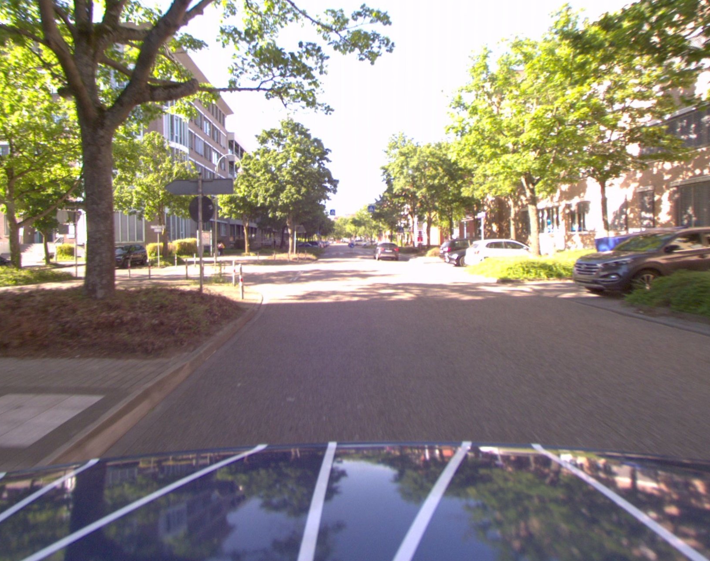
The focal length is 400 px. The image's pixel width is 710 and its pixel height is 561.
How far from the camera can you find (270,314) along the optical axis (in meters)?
9.22

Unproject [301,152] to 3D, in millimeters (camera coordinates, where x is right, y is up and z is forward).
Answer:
(-4670, 10735, 32364)

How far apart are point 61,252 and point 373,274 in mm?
32505

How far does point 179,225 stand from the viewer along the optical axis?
4166 cm

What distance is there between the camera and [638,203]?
24660mm

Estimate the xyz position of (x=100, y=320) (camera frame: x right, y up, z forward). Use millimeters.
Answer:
(-4033, -622, 6108)

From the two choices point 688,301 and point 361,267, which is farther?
point 361,267

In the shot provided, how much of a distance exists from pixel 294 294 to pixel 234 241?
2250 inches

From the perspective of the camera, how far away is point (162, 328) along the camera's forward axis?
6.02 meters

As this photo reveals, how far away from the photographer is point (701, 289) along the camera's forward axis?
7762mm

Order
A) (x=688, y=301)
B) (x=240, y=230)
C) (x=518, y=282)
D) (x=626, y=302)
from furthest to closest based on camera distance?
(x=240, y=230) > (x=518, y=282) > (x=626, y=302) > (x=688, y=301)

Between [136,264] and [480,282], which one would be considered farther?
[136,264]

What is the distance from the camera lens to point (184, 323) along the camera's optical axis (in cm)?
626

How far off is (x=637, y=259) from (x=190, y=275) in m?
18.0

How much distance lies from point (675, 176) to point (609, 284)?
671 inches

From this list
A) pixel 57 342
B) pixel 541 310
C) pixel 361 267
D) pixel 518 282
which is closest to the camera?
pixel 57 342

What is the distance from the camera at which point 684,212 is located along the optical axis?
21518mm

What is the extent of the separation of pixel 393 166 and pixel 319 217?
61.6 feet

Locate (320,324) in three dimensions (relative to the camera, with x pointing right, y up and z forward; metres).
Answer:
(-0.73, -0.87, 8.12)

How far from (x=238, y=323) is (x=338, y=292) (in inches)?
207

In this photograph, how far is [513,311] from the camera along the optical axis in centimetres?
953

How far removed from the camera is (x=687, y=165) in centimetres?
2105

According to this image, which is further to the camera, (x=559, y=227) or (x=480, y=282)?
(x=559, y=227)
